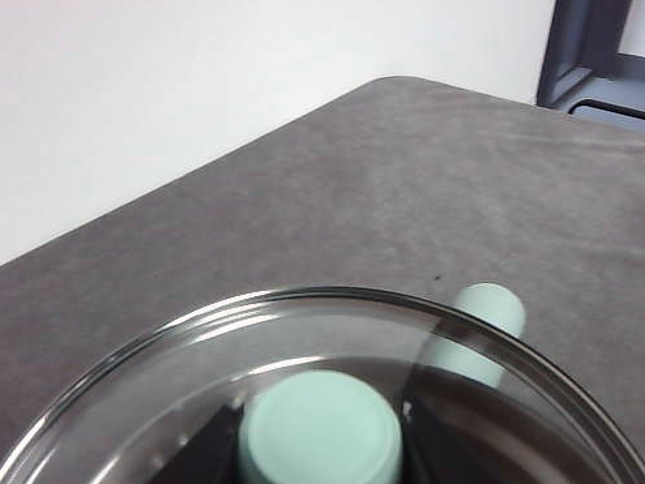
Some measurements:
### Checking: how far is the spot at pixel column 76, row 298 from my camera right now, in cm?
44.7

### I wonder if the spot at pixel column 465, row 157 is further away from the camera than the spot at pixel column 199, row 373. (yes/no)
Yes.

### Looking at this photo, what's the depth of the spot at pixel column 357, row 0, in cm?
73.3

